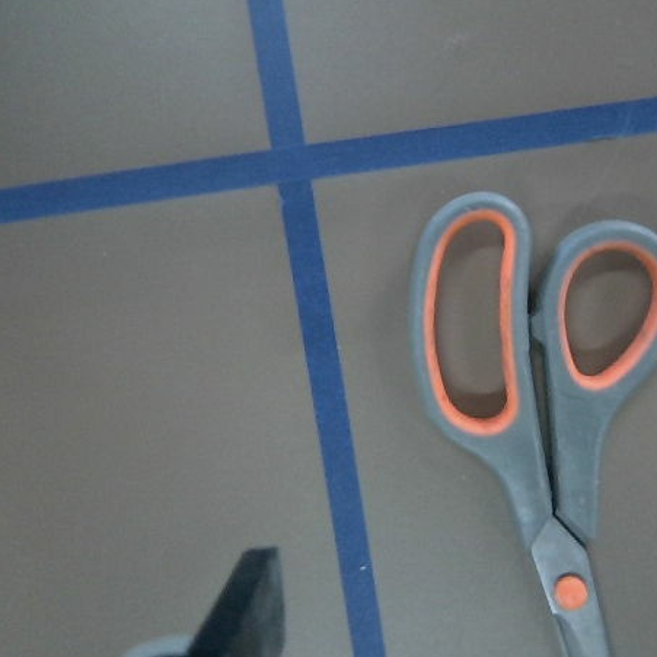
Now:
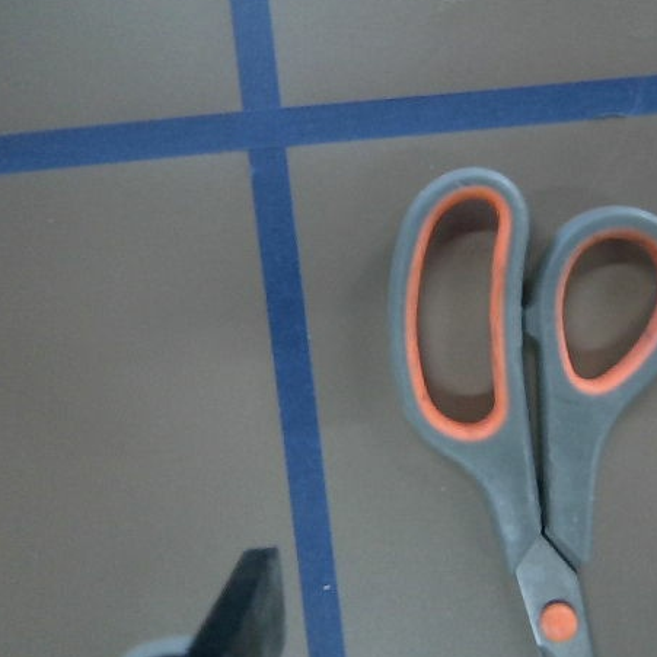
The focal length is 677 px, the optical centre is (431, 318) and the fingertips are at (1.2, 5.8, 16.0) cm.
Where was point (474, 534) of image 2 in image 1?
[493, 517]
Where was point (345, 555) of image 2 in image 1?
[379, 539]
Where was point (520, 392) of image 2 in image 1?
[529, 390]
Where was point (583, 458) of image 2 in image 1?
[587, 447]
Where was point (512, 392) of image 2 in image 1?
[521, 391]
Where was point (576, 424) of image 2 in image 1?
[580, 417]
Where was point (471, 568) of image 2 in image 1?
[491, 548]
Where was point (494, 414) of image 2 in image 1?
[506, 411]
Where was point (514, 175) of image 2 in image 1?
[517, 197]
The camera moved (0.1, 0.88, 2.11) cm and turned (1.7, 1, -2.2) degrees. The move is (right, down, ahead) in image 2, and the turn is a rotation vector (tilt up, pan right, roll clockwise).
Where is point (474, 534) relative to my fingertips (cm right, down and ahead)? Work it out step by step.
Same point in image 1: (493, 517)
Lens distortion: small
Without the rotation = (493, 517) rotated by (-1.7, -1, 2.2) degrees = (473, 541)
Parallax in y = 541 - 534 = 7 px, too small to triangulate
Estimated depth ≈ 18.8 cm
Right of the camera = (x - centre x) * depth / focal length = (474 - 431) * 18.8 / 677 = 1.2 cm
Down from the camera = (y - centre y) * depth / focal length = (534 - 318) * 18.8 / 677 = 6.0 cm
From the fingertips = (right, down, depth) - fingertips = (1.2, 6.0, 18.8) - (1.2, 5.8, 16.0) = (0.0, 0.2, 2.8) cm
Between the fingers? no
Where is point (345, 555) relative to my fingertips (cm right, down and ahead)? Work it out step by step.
Same point in image 1: (379, 539)
Lens distortion: small, but there's too little parallax to triangulate reliably
Estimated depth ≈ 18.7 cm
Right of the camera = (x - centre x) * depth / focal length = (345 - 431) * 18.7 / 677 = -2.4 cm
Down from the camera = (y - centre y) * depth / focal length = (555 - 318) * 18.7 / 677 = 6.5 cm
From the fingertips = (right, down, depth) - fingertips = (-2.4, 6.5, 18.7) - (1.2, 5.8, 16.0) = (-3.6, 0.7, 2.7) cm
Between the fingers? no
